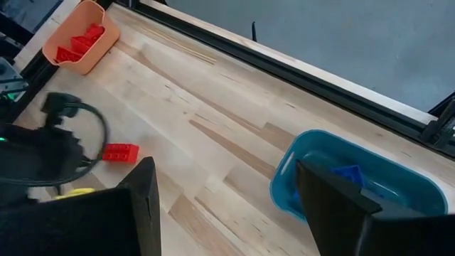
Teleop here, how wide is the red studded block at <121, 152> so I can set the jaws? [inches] It measures about 1.2 inches.
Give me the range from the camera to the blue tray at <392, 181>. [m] About 0.265 metres from the camera.
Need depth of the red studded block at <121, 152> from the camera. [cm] Around 39.8 centimetres.
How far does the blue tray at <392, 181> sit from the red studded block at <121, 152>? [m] Approximately 0.400 metres.
